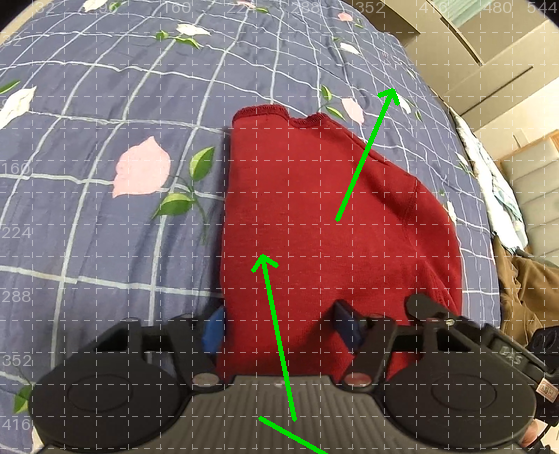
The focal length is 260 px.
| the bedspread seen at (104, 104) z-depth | 16.0 centimeters |
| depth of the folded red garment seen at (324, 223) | 16.7 centimeters |
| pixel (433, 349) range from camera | 6.8 centimeters |
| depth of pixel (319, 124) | 20.5 centimeters |
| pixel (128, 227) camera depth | 14.4 centimeters |
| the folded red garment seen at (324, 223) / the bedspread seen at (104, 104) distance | 20.8 centimeters |
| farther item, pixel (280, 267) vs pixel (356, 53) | Pixel (356, 53) |
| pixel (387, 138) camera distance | 34.0 centimeters |
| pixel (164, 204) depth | 16.0 centimeters |
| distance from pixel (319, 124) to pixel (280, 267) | 13.6 centimeters |
